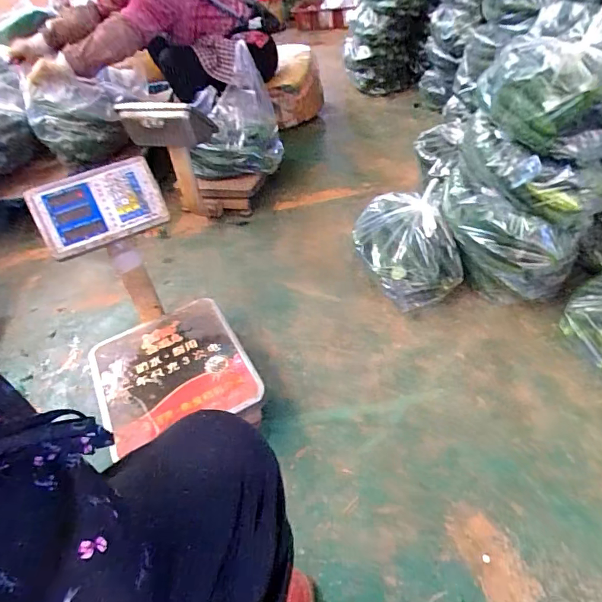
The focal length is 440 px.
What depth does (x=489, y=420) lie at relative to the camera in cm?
86.3

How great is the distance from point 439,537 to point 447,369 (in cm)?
34.0

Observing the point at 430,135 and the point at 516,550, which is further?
the point at 430,135

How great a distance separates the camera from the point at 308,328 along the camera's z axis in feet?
3.494

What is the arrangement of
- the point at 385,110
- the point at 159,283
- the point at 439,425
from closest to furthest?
the point at 439,425
the point at 159,283
the point at 385,110

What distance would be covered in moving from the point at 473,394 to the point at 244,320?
549mm

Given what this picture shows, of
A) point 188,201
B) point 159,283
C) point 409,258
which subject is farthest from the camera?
point 188,201

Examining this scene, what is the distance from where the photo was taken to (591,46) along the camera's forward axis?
30.80 inches

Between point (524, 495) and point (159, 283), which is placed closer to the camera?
point (524, 495)

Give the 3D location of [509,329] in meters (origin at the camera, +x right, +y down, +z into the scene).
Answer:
(0.478, 0.065, 1.002)

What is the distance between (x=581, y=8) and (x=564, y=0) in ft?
0.160

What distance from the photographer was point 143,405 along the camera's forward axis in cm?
86.6

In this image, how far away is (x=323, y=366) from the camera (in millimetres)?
996

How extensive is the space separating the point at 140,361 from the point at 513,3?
4.878 feet

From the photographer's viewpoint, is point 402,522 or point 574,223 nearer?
point 402,522

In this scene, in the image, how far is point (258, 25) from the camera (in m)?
1.381

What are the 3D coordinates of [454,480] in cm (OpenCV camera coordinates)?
(27.5, 32.3, 79.1)

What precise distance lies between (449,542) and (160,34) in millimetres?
1510

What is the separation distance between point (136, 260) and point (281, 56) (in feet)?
3.652

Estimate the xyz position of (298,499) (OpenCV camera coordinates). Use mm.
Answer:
(-4, 355, 796)

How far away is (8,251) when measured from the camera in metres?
1.305

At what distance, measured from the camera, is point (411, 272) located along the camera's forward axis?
1.009m

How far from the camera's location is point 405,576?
69.2 cm
